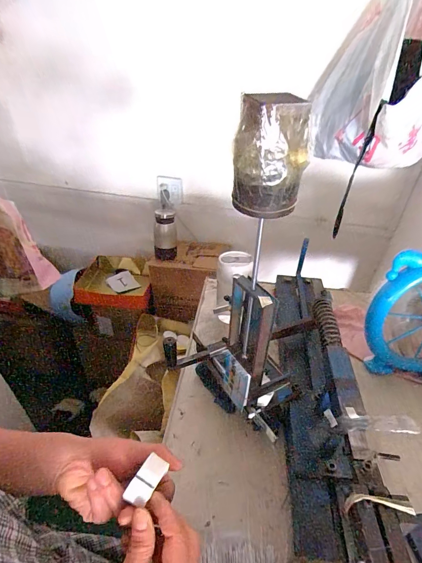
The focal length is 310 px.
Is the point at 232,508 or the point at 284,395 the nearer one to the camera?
the point at 232,508

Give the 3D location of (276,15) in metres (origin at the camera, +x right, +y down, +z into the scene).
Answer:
(0.134, -0.516, 0.722)

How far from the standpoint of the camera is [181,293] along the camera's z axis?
1.201 metres

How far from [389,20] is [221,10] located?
38.0cm

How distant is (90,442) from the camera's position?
0.306 metres

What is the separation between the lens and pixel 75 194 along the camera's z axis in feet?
4.586

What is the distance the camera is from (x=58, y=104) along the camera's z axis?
126.0 centimetres

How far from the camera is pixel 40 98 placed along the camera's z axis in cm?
127.3

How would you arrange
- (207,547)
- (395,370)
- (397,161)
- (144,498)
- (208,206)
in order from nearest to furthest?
1. (144,498)
2. (207,547)
3. (395,370)
4. (397,161)
5. (208,206)

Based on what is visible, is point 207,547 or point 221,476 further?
point 221,476

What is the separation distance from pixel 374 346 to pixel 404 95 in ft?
1.602

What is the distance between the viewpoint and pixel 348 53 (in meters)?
0.861

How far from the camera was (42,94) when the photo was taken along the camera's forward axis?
1.262 metres

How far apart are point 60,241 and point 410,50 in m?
1.360

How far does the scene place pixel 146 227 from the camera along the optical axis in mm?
1371

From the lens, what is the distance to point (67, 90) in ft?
3.948

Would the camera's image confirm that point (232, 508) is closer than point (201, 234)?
Yes

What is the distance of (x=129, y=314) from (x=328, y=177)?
0.813 meters

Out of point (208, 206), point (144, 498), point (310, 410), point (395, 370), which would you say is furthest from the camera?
point (208, 206)

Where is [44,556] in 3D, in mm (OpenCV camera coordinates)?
(-147, 243, 244)

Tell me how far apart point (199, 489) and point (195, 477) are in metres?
0.018

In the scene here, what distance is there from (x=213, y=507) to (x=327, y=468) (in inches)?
6.49

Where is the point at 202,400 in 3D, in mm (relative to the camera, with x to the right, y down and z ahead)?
(-15, 221, 543)
